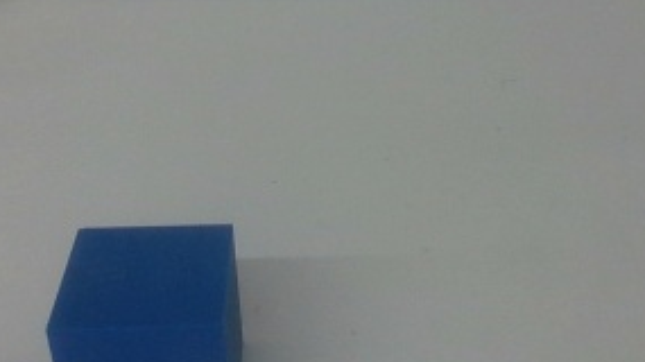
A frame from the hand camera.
Say how far pixel (182, 66) is from pixel (419, 335). [millimeters] 255
What's the camera depth reading for pixel (419, 335), in millimeters? 364
Let me check the distance from pixel (422, 240) to pixel (557, 240). [millimeters] 54
Determine the distance from pixel (252, 84) to pixel (229, 281). [millimeters] 234
which one closer to camera, pixel (229, 281) or pixel (182, 66)? pixel (229, 281)
